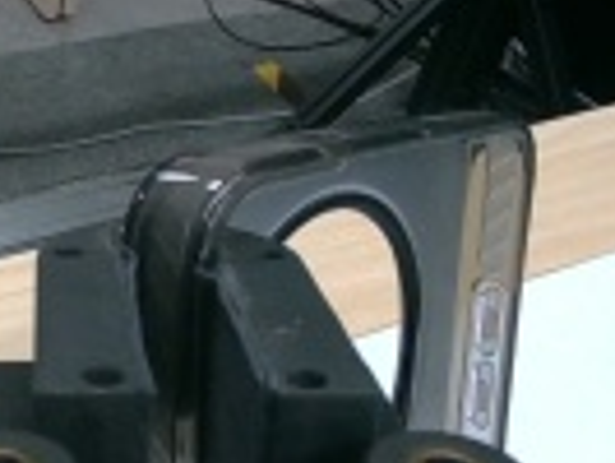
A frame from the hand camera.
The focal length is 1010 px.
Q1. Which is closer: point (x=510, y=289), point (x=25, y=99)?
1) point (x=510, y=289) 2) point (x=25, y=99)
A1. 1

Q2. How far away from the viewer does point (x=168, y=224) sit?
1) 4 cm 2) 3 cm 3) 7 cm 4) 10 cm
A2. 4

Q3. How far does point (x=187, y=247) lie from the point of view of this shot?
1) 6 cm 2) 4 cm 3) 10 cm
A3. 3

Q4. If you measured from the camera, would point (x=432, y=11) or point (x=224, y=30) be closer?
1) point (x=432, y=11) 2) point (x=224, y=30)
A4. 1

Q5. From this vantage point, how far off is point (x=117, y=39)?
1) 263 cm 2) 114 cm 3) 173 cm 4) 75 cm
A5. 3

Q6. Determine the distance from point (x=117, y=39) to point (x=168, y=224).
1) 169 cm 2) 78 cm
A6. 1

